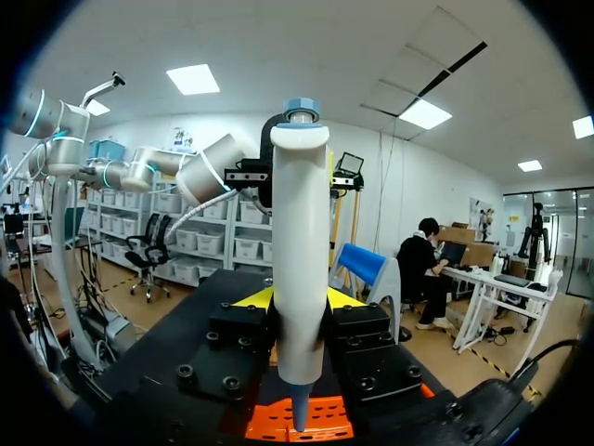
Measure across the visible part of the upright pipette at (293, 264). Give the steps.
True span ≈ 2.2 cm
Edges: (273, 265), (328, 264)
Span in pixels = √((328 − 273)² + (265 − 264)²) = 55 px
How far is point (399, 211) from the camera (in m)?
2.880
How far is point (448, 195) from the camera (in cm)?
300.5
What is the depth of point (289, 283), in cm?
7.4
